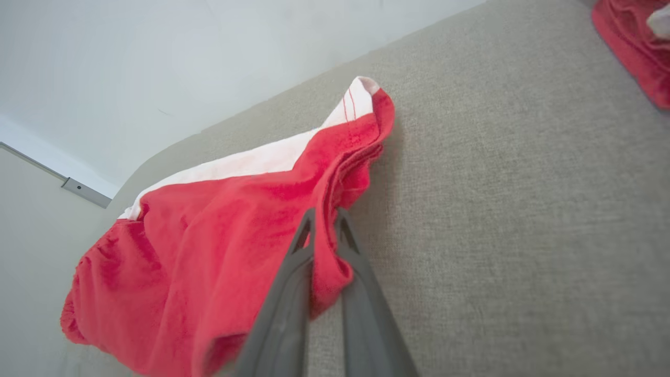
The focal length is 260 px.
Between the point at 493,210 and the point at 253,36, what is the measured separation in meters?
0.451

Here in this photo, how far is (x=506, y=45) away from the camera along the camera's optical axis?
0.163 m

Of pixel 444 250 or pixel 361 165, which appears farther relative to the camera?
pixel 361 165

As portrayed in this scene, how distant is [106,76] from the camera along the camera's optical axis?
52.8 cm

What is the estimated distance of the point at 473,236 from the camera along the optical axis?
10.8 centimetres

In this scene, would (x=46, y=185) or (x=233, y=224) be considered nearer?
(x=233, y=224)

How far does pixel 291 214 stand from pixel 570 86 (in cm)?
15.8

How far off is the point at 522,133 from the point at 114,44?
0.652 meters

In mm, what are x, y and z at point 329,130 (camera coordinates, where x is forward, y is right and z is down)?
(155, -2, -33)

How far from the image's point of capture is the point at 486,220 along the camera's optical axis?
109 mm

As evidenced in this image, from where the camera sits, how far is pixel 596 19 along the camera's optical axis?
0.460ft

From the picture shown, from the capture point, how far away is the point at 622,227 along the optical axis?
0.088m

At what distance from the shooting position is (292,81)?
0.481m

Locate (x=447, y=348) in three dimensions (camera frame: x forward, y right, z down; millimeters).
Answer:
(94, 42, 60)

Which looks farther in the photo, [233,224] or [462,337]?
[233,224]

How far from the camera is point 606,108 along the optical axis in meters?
0.112

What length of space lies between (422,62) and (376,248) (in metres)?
0.148

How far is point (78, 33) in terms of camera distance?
0.455 metres

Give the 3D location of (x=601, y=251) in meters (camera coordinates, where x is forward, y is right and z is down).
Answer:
(0.087, 0.095, 0.023)

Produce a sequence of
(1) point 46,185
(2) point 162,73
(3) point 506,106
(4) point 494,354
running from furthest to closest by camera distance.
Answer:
1. (1) point 46,185
2. (2) point 162,73
3. (3) point 506,106
4. (4) point 494,354

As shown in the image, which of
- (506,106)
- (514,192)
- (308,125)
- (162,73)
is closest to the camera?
(514,192)

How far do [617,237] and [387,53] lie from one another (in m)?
0.200

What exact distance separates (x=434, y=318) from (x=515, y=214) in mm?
54
